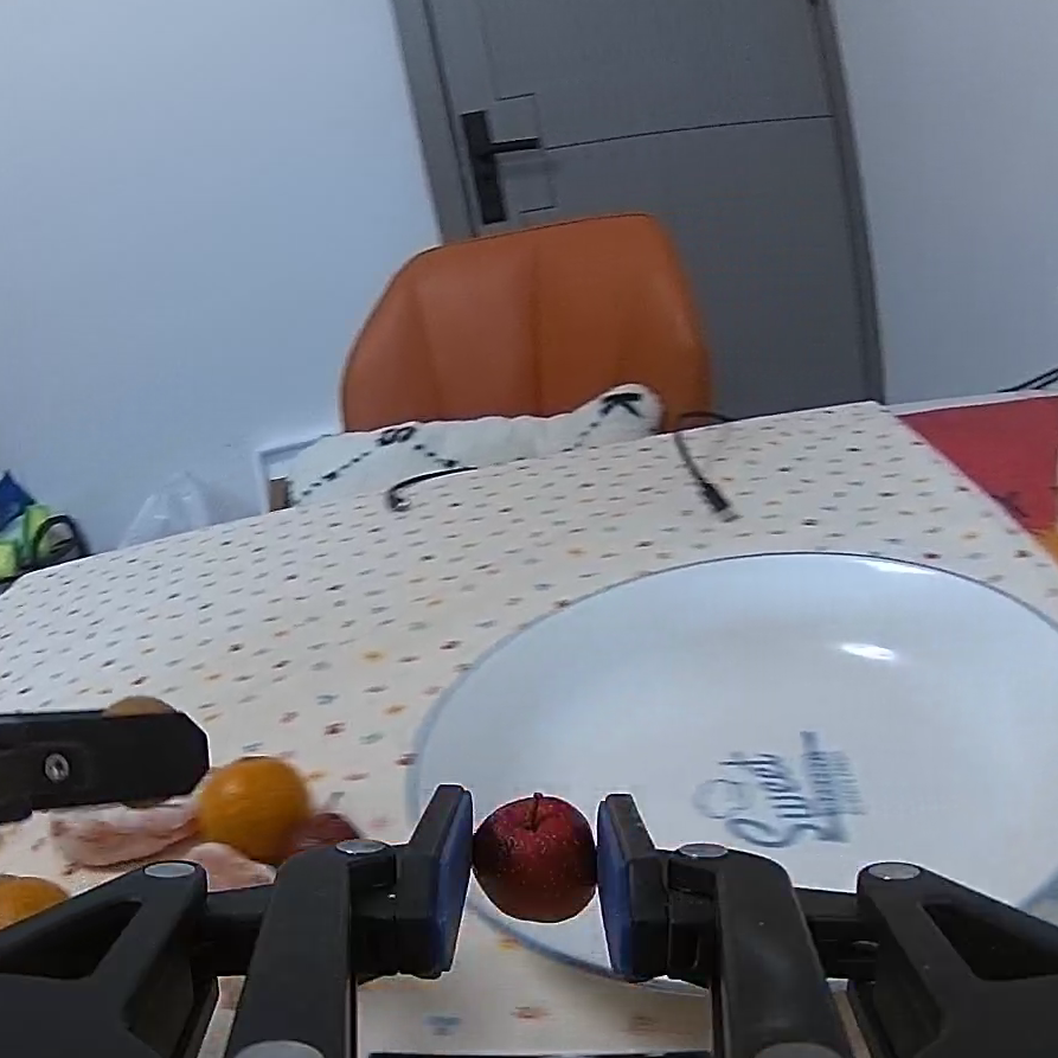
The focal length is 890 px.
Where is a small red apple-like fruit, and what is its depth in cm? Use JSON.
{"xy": [531, 855], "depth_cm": 12.2}
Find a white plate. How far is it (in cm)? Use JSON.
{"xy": [834, 717], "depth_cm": 28.9}
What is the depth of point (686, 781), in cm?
28.0
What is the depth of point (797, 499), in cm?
48.7
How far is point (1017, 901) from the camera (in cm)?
16.4
